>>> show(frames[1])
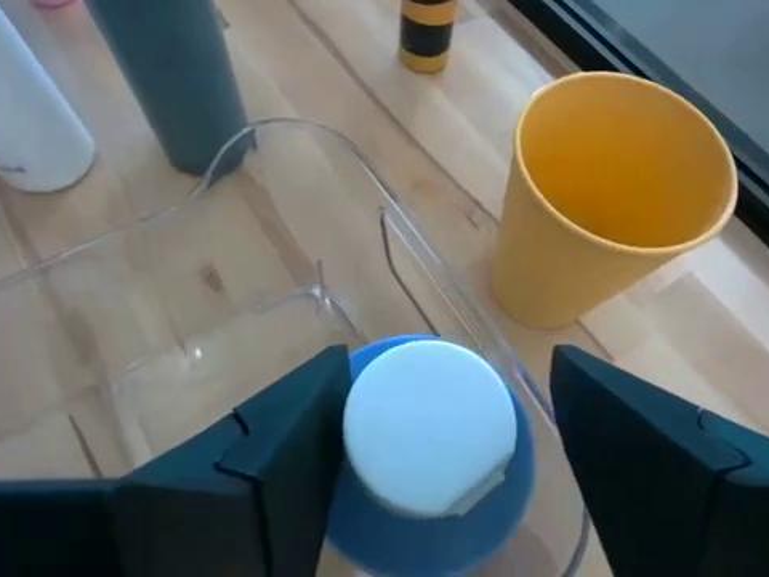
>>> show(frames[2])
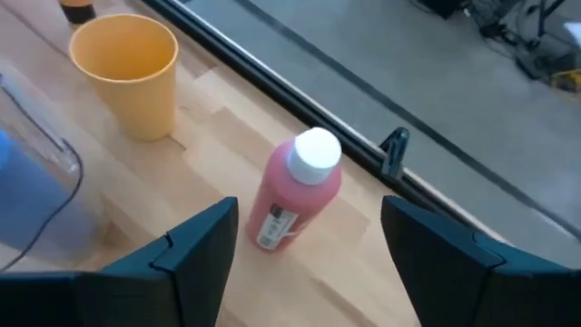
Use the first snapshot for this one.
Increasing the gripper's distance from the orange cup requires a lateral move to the left.
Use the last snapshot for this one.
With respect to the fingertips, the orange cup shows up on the left side of the frame.
